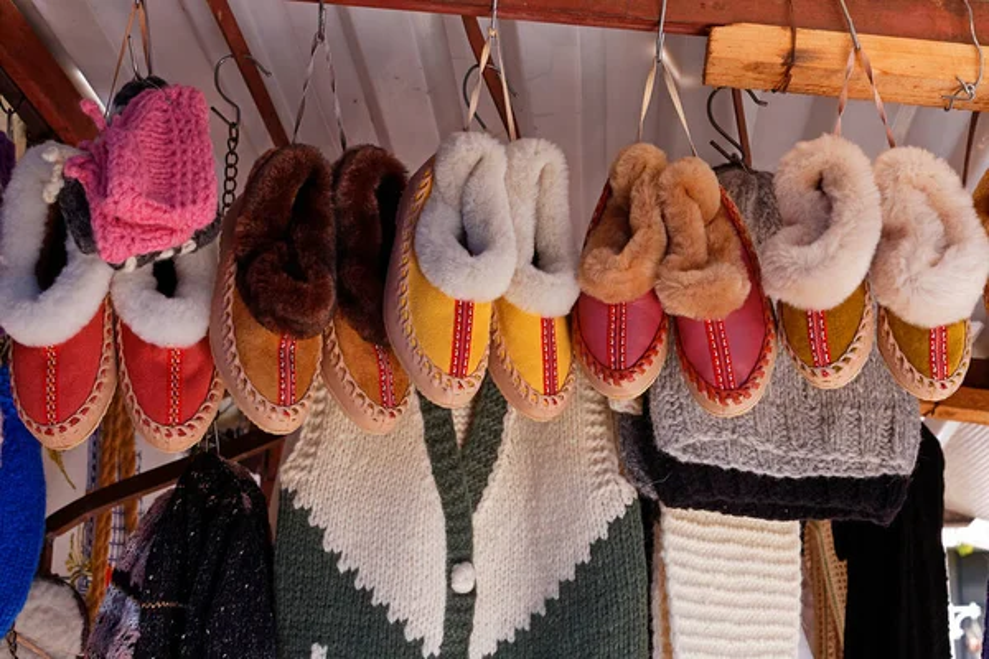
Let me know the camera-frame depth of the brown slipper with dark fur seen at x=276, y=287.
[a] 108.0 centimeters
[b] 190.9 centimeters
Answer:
[a]
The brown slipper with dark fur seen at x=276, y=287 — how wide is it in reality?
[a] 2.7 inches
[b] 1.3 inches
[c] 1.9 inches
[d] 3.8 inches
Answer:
[d]
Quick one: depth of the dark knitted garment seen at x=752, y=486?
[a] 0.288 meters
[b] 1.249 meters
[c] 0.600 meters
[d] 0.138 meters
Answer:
[b]
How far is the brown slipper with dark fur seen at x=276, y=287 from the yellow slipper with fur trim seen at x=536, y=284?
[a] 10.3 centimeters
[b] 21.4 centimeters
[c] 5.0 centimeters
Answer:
[b]
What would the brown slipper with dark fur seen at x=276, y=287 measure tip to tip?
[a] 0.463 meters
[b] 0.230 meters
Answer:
[b]
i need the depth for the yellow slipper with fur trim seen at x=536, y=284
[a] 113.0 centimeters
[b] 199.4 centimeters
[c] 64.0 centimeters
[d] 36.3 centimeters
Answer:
[a]
